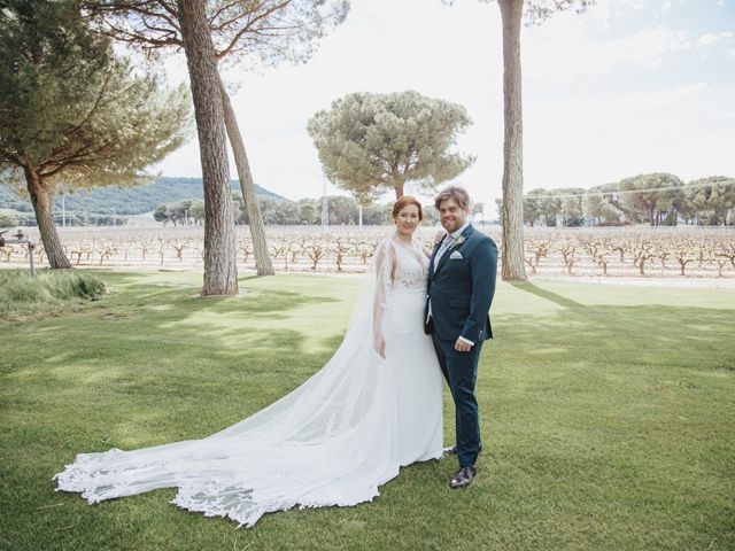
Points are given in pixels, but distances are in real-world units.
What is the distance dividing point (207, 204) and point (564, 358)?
7.12 m

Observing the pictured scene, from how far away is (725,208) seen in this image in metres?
71.0

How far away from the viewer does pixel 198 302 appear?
933 centimetres

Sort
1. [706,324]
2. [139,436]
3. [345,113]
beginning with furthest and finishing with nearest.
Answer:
[345,113] > [706,324] > [139,436]

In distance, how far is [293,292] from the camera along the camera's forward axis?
10930 millimetres

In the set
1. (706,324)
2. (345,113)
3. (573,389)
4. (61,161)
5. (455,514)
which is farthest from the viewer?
(345,113)

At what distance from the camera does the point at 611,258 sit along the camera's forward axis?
73.6ft

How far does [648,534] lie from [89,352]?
539cm

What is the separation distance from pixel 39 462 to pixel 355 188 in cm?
2877

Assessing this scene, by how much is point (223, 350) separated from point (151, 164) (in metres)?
15.1

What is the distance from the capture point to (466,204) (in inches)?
114

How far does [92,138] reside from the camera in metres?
15.5

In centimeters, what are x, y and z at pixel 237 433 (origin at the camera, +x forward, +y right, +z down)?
(334, -82, 100)

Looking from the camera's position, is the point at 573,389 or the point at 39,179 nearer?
the point at 573,389

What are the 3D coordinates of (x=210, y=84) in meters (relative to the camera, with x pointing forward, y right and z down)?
(9.62, -2.85, -3.48)

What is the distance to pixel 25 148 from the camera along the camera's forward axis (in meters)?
12.3

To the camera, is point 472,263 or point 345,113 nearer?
point 472,263

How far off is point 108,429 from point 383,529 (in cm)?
217

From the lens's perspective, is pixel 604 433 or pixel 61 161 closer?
pixel 604 433

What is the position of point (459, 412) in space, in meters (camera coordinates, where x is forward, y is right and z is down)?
(2.93, 0.51, 0.76)

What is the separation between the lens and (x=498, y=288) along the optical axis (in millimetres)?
10781

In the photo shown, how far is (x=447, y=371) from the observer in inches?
123

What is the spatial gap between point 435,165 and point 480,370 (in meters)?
25.7
